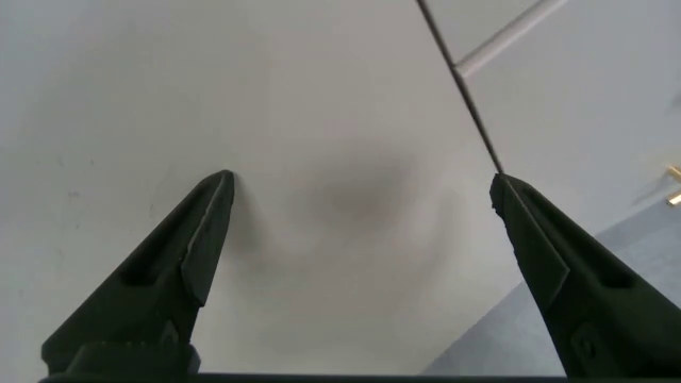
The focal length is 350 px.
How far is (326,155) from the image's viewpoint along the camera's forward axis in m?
0.141

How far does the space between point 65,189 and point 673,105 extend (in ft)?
0.944

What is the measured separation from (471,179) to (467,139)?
0.026 m

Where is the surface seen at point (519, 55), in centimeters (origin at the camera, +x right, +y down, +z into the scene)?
(7.1, -5.3, 13.6)

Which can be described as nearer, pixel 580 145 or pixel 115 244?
pixel 115 244

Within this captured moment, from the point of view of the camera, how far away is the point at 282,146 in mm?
133

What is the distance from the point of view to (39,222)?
0.401 feet

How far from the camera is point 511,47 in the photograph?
13.2cm

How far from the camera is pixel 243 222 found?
0.488 ft

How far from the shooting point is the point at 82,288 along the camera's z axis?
0.141m

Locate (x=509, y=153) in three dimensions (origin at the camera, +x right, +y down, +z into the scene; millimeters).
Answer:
(85, -19, 172)

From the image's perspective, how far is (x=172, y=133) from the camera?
0.119 meters

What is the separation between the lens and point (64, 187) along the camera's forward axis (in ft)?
0.387

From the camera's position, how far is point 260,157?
0.134 meters

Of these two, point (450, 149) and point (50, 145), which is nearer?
point (50, 145)

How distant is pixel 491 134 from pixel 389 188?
53 millimetres

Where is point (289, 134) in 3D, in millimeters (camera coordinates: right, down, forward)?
(-18, -21, 132)

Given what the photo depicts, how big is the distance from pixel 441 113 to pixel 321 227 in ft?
0.237

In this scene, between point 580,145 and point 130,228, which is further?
point 580,145

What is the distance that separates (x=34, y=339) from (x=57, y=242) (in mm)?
60

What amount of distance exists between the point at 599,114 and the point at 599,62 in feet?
0.117
